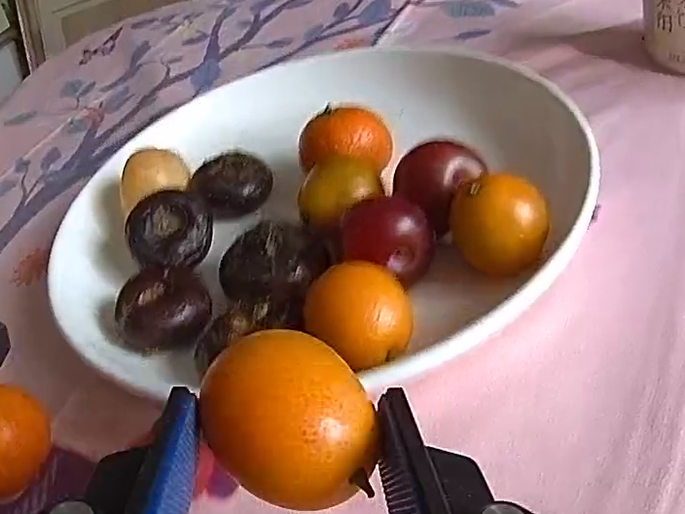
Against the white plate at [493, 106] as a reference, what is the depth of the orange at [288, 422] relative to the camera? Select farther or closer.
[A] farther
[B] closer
[B]
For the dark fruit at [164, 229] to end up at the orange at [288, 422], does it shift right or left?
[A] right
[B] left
[A]
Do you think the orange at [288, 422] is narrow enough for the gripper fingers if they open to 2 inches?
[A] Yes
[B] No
[A]
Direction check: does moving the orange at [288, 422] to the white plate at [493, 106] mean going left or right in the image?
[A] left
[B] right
[B]
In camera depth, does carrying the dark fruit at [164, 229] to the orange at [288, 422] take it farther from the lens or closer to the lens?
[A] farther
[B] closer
[B]
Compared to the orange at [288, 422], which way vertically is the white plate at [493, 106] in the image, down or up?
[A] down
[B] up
[B]
